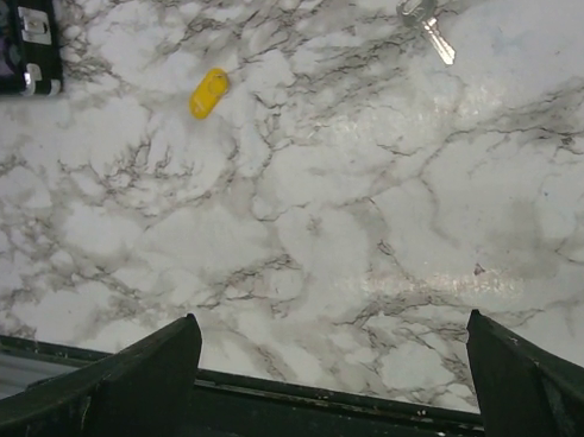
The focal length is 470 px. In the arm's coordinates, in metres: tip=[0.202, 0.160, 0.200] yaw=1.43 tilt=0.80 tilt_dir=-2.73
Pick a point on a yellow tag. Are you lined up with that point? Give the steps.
Yellow tag: pixel (214, 84)
Going straight down, the gripper lands at: (476, 240)
Error right in the picture ≈ -0.213 m
Error up in the picture ≈ 0.115 m
Picture right, in the arm's axes = (cos(yaw), sin(yaw)) = (cos(1.43), sin(1.43)) = (0.140, 0.990)
Picture up, in the arm's axes = (-sin(yaw), cos(yaw)) = (-0.990, 0.140)
Move = error right × picture right + error up × picture up = -0.213 × (0.140, 0.990) + 0.115 × (-0.990, 0.140) = (-0.144, -0.195) m
Goal = tip + move = (0.202, 0.160) + (-0.144, -0.195) = (0.058, -0.035) m
Distance to move = √((-0.144)² + (-0.195)²) = 0.242 m
Lined up (within 0.02 m)? 0.242 ≥ 0.02, so no
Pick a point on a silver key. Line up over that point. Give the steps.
Silver key: pixel (415, 8)
Going straight down, the gripper lands at: (476, 240)
Error right in the picture ≈ -0.043 m
Error up in the picture ≈ 0.147 m
Picture right, in the arm's axes = (cos(yaw), sin(yaw)) = (cos(1.43), sin(1.43)) = (0.140, 0.990)
Picture up, in the arm's axes = (-sin(yaw), cos(yaw)) = (-0.990, 0.140)
Move = error right × picture right + error up × picture up = -0.043 × (0.140, 0.990) + 0.147 × (-0.990, 0.140) = (-0.152, -0.022) m
Goal = tip + move = (0.202, 0.160) + (-0.152, -0.022) = (0.050, 0.138) m
Distance to move = √((-0.152)² + (-0.022)²) = 0.154 m
Lined up already (within 0.02 m)? 0.154 ≥ 0.02, so no
